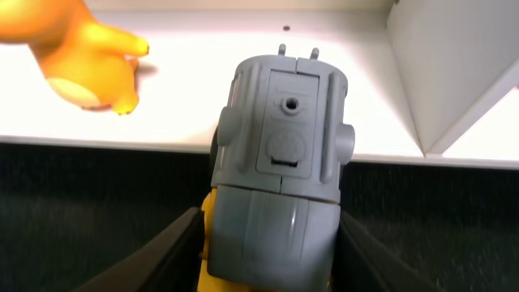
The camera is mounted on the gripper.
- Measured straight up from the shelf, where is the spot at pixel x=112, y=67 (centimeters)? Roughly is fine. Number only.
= 5
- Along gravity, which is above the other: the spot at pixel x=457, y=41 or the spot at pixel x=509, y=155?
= spot at pixel x=457, y=41
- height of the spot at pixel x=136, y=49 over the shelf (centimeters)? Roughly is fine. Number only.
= 5
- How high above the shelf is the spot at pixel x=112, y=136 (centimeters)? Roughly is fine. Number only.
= 0
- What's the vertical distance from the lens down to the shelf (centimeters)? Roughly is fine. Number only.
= 18
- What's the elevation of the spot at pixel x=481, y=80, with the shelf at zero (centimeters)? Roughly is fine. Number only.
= 7
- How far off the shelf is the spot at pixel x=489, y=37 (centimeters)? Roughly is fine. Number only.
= 8
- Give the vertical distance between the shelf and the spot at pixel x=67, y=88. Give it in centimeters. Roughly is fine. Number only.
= 4
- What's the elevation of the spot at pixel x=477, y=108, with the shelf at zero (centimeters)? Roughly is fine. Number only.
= 6
